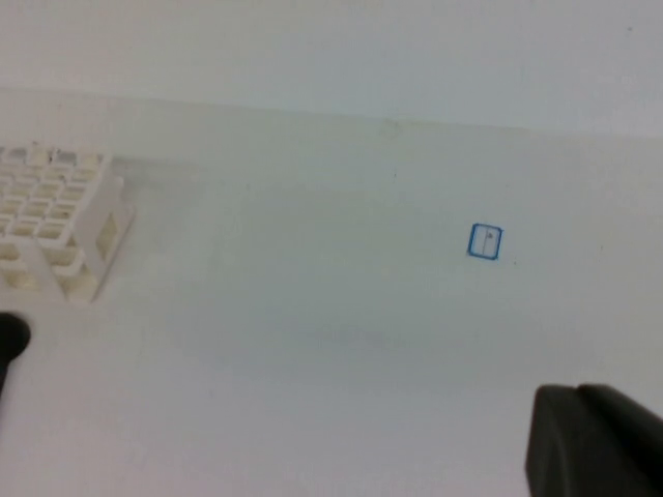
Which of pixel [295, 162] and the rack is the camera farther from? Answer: Pixel [295, 162]
